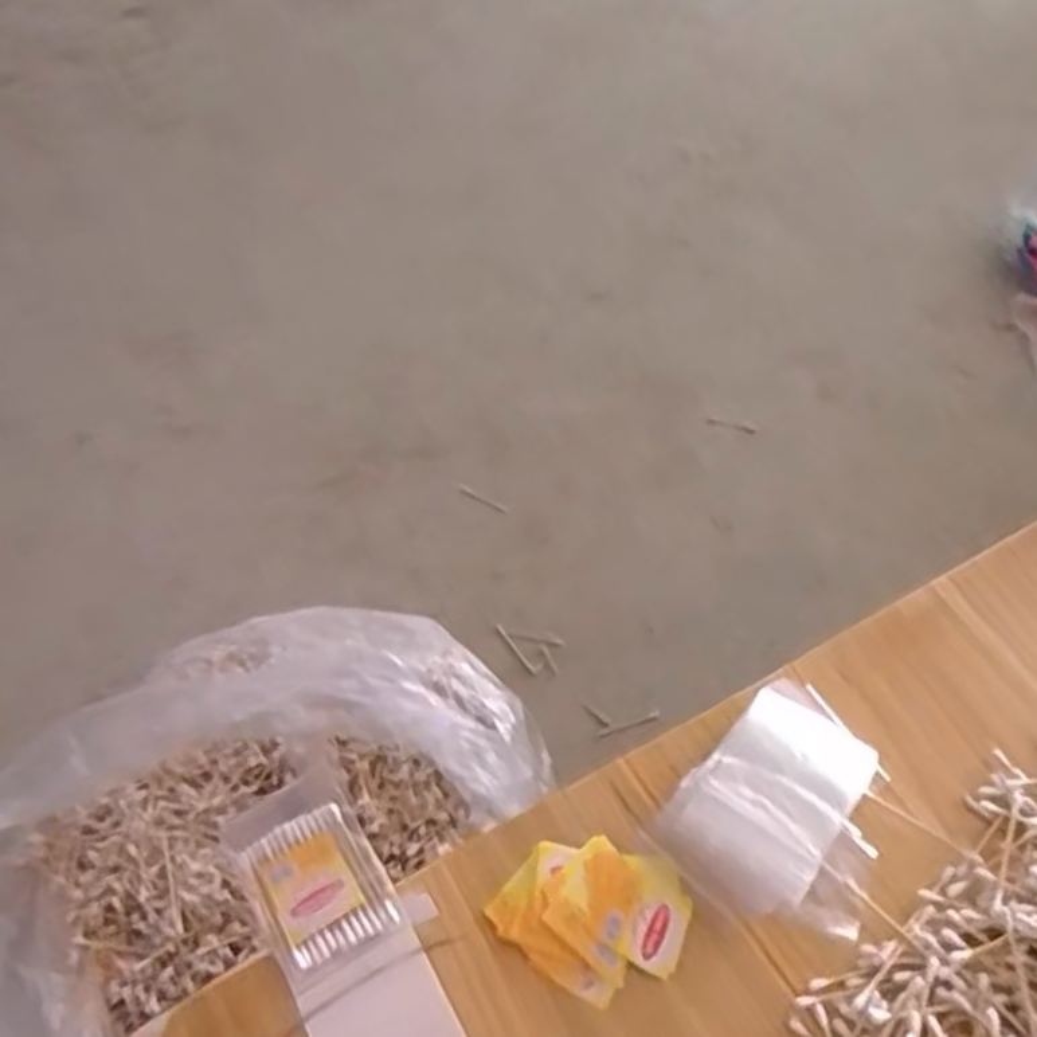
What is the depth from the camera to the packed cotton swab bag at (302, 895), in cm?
47.1
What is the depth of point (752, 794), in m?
0.473
